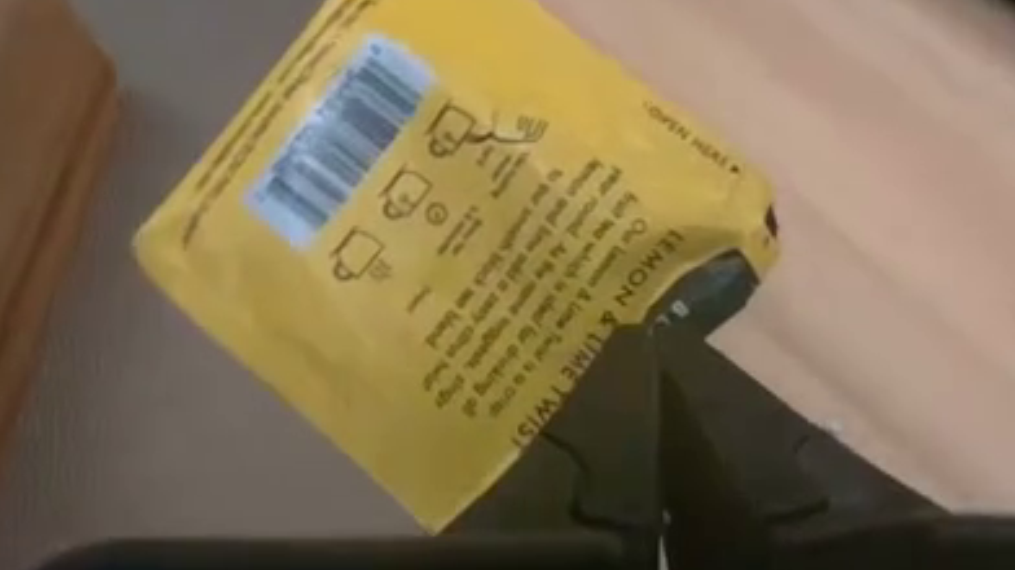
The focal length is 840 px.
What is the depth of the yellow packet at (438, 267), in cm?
11.6
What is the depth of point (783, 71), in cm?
23.3
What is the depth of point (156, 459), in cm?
17.4
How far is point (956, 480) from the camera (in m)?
0.188
